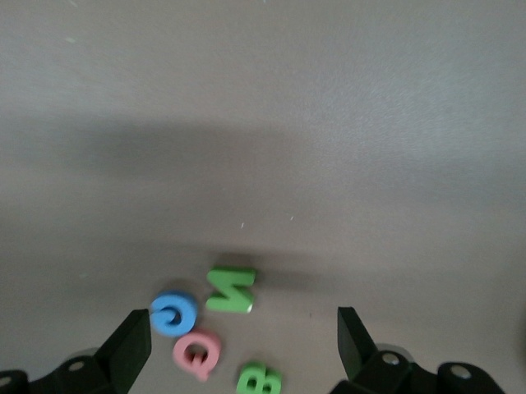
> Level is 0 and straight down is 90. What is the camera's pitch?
78 degrees.
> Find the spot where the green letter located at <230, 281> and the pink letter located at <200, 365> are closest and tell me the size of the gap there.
2 centimetres.
